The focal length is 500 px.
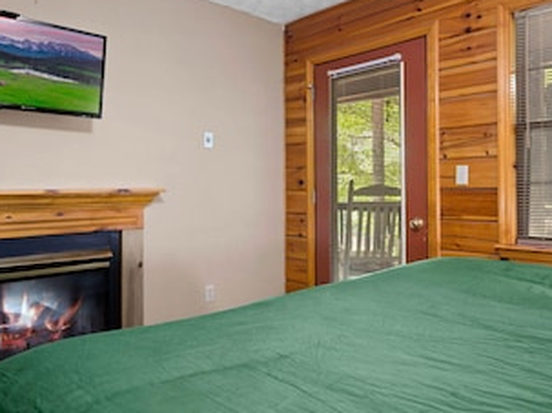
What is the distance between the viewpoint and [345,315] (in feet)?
4.42

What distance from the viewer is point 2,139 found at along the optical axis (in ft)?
8.52

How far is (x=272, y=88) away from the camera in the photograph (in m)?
3.95

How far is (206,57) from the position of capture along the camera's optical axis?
3.48 metres

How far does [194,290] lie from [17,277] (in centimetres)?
118

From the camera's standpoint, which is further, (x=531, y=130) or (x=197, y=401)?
(x=531, y=130)

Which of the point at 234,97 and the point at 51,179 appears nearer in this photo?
the point at 51,179

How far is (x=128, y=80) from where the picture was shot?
307 centimetres

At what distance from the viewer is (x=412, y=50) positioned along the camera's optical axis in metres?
3.21

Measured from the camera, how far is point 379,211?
3.45 meters

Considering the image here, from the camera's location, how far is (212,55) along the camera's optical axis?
3514mm

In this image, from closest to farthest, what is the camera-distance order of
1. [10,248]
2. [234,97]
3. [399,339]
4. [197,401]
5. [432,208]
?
[197,401], [399,339], [10,248], [432,208], [234,97]

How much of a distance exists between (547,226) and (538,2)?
1216mm

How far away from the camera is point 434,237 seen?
3.11m

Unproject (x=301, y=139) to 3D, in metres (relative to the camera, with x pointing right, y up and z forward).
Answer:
(0.20, 0.54, 3.90)

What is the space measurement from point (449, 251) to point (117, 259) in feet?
6.59

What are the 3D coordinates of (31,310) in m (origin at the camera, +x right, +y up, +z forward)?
(-1.34, -0.57, 2.72)

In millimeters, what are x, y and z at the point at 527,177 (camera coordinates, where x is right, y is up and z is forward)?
(1395, 166, 2783)

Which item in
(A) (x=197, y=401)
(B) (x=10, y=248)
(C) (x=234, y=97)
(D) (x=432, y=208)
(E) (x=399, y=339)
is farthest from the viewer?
(C) (x=234, y=97)

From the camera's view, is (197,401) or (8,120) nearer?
(197,401)

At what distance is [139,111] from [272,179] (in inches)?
49.2

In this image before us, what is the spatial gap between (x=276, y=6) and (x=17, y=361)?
3175mm

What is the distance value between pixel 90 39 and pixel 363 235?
2186mm
